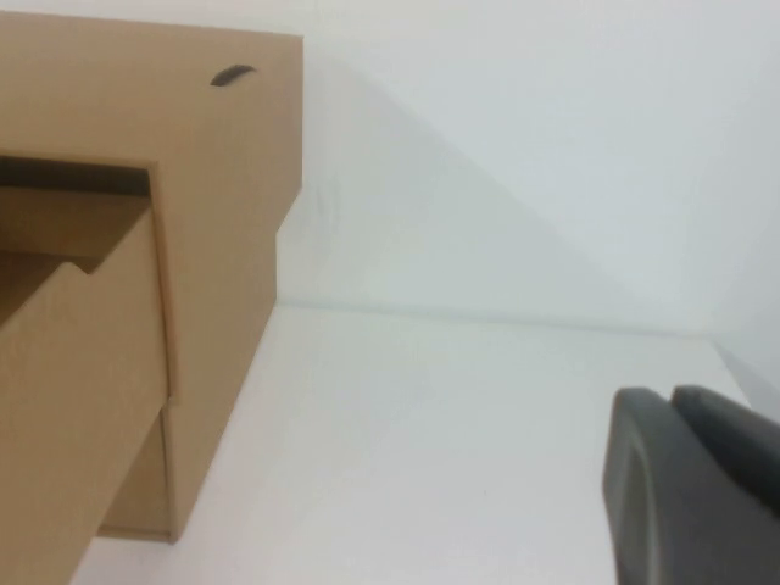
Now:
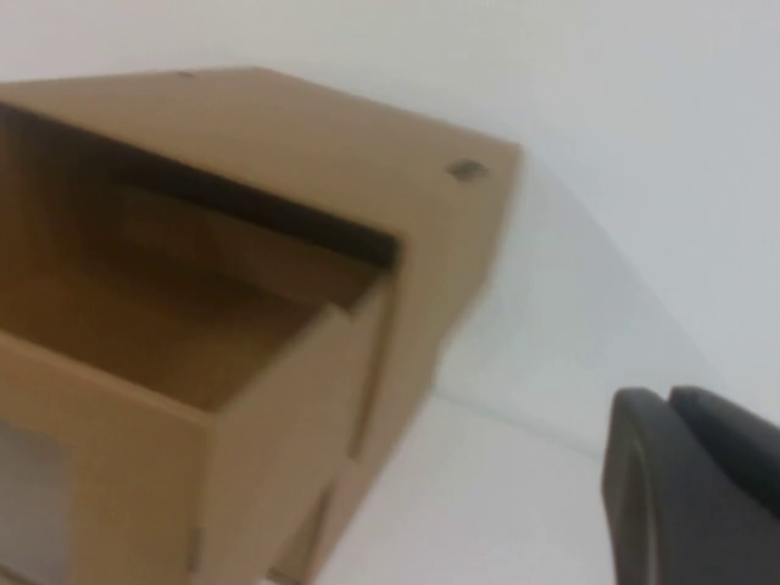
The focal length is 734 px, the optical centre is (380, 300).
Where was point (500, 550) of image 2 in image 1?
[370, 434]
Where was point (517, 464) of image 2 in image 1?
[373, 348]
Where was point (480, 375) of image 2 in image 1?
[317, 274]
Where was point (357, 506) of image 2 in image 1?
[219, 440]
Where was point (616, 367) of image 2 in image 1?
[439, 229]
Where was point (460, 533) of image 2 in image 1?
[329, 431]
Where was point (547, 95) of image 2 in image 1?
out of view
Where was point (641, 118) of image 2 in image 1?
out of view
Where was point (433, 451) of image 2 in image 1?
[288, 361]
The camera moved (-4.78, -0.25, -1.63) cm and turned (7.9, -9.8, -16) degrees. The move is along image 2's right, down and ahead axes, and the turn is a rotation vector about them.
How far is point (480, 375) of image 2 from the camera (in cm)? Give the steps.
In image 1: (317, 274)
Lens distortion: small
With the camera's turn undone = (317, 274) rotated by (-7.9, 9.8, 16) degrees = (437, 375)
Parallax in x = 437 − 480 = -43 px
Pixels from centre = 437 − 380 = 57 px
Depth = (focal length × move right − pixels from centre × move ahead) / parallax = (734 × (-4.78) − 57 × (-1.63)) / (-43) = (-3508.52 − (-92.91)) / (-43) = -3415.61 / (-43) = 79.4 cm
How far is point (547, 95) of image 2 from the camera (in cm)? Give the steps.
In image 1: out of view, so can't triangulate
Depth ≈ 66.4 cm
